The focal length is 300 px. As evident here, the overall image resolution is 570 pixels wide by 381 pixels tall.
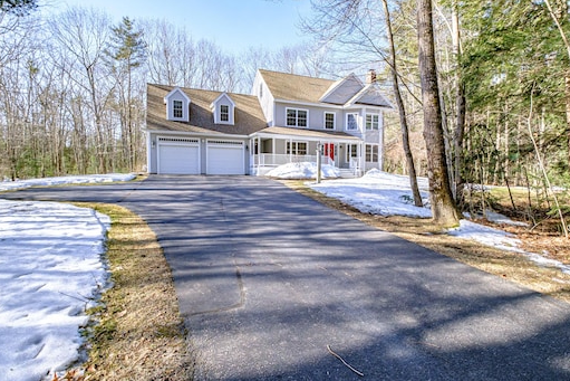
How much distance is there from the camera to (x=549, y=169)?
6.34 metres

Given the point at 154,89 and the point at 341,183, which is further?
the point at 154,89

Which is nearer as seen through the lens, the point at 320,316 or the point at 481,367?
the point at 481,367

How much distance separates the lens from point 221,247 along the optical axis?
14.6 ft

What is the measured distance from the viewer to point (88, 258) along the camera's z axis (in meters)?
3.82

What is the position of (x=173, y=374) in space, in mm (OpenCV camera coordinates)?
(-661, 1104, 1933)

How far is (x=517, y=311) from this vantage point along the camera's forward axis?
102 inches

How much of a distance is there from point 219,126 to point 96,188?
9671 mm

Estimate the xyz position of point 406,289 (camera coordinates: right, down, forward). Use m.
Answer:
(1.28, 1.03, 3.07)

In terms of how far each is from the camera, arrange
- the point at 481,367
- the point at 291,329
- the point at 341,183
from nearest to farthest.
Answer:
the point at 481,367
the point at 291,329
the point at 341,183

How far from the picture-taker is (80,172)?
24537 millimetres

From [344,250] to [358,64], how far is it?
6.28m

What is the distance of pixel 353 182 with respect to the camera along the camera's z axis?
44.8 feet

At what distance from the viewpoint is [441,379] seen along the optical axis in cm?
184

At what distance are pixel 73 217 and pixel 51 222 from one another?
0.52 m

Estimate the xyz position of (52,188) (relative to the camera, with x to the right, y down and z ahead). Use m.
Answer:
(-7.59, -0.12, 10.54)

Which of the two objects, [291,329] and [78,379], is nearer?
[78,379]

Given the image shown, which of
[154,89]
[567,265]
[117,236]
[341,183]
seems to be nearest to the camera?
[567,265]

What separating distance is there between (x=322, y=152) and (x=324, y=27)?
12412 millimetres

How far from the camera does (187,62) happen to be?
28482 millimetres

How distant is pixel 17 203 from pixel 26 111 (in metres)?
20.7

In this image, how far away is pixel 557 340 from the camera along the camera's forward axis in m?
2.17

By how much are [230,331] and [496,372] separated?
1840 mm
